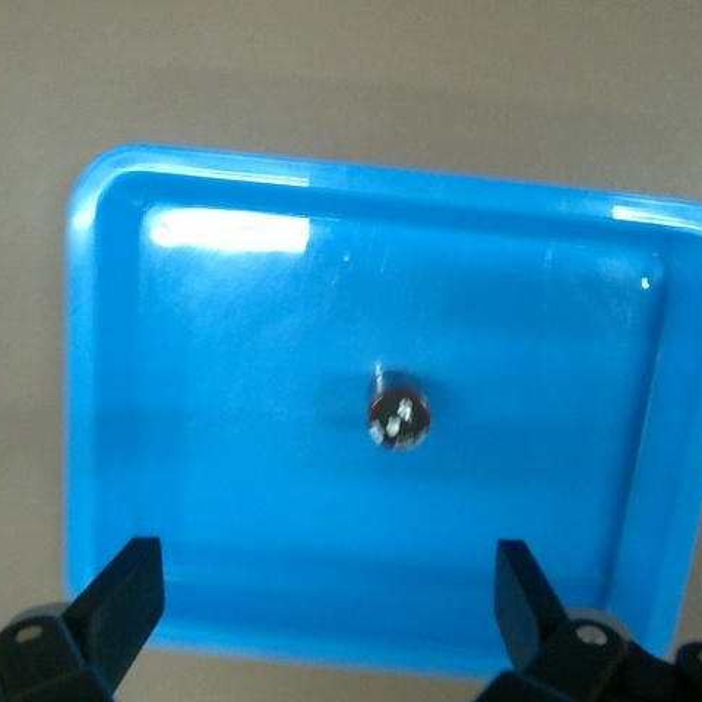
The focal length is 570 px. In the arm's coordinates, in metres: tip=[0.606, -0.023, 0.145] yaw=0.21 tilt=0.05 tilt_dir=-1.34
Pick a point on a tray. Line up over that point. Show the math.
Tray: pixel (113, 367)
Where the gripper would land: (345, 430)
Gap right in the picture ≈ -0.122 m
Gap up in the picture ≈ 0.041 m
Picture right, in the arm's axes = (cos(yaw), sin(yaw)) = (cos(0.21), sin(0.21)) = (0.978, 0.208)
Picture up, in the arm's axes = (-sin(yaw), cos(yaw)) = (-0.208, 0.978)
Move = gap right × picture right + gap up × picture up = -0.122 × (0.978, 0.208) + 0.041 × (-0.208, 0.978) = (-0.128, 0.015) m
Target = tip + move = (0.606, -0.023) + (-0.128, 0.015) = (0.478, -0.008) m
Distance to move = √((-0.128)² + 0.015²) = 0.129 m
Lined up to begin with (within 0.02 m)? 0.129 ≥ 0.02, so no
